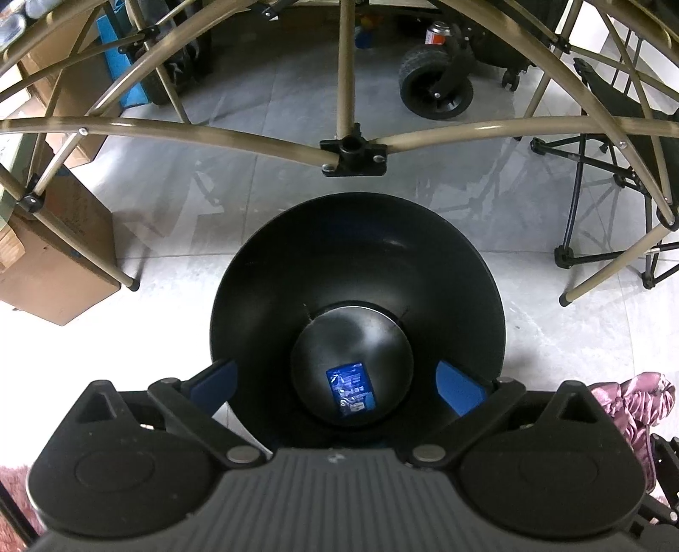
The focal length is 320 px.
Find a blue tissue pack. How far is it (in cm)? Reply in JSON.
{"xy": [351, 393], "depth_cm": 43.0}
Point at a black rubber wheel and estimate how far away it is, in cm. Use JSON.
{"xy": [435, 91], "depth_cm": 56.9}
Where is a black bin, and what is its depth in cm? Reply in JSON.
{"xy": [357, 238], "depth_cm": 30.5}
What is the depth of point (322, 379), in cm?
45.6
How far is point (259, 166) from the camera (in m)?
0.614
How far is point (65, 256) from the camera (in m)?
0.373
